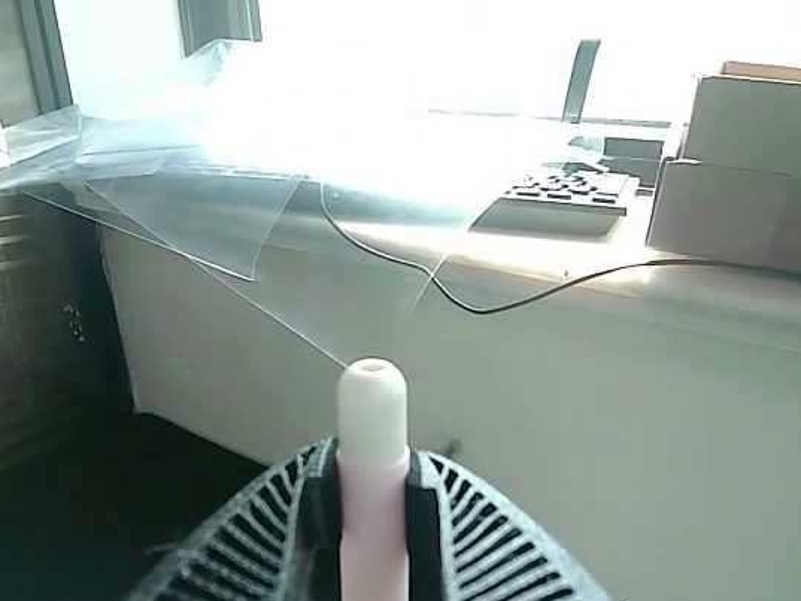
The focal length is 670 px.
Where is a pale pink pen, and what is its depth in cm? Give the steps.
Position in the image: (376, 539)
Endpoints: (342, 536), (404, 536)
Span in pixels = 404 - 342 = 62 px
Actual span: about 1.3 cm
Depth = focal length * actual span / span in pixels = 670 * 1.3 / 62 = 14.0 cm
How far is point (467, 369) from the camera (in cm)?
50.4
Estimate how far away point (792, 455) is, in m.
0.396
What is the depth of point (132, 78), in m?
0.759
